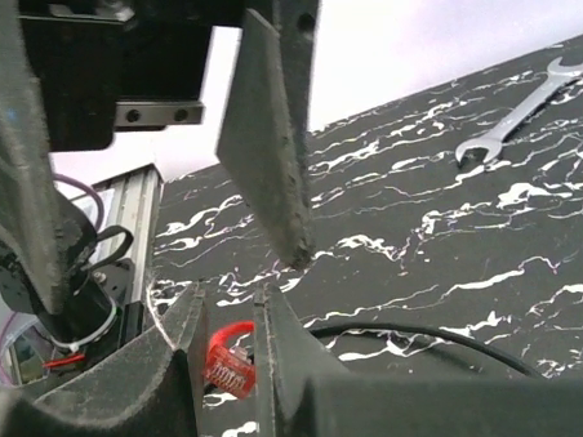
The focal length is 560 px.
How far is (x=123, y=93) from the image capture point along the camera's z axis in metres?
0.201

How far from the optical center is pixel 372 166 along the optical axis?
608 mm

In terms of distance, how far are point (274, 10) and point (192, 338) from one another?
0.117 m

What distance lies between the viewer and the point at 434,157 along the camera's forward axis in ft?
1.924

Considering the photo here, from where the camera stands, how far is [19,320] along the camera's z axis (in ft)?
1.891

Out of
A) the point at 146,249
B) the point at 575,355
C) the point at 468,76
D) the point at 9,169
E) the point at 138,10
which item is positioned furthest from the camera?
the point at 468,76

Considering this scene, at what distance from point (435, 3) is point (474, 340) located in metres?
0.484

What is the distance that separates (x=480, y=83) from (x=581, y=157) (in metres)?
0.205

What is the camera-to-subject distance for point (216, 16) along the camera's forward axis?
19.3 cm

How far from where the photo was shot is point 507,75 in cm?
68.0

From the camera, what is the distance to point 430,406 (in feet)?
0.106

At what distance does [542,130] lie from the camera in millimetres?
567

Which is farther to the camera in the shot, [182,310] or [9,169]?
[9,169]

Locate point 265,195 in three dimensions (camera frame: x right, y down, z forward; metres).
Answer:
(-0.009, -0.008, 0.192)

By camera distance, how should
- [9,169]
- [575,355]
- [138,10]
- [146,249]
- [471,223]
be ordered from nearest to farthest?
[9,169]
[138,10]
[575,355]
[471,223]
[146,249]

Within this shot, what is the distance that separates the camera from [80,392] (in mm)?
73

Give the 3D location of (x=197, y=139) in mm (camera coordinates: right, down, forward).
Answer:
(-127, -105, 748)

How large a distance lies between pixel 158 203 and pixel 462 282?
410mm

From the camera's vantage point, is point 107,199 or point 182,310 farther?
point 107,199

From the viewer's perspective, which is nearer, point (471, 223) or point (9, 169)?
point (9, 169)

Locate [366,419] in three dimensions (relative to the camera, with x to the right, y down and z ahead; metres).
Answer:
(0.004, 0.011, 0.032)

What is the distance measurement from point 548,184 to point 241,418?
1.074ft

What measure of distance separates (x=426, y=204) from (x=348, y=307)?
5.44 inches
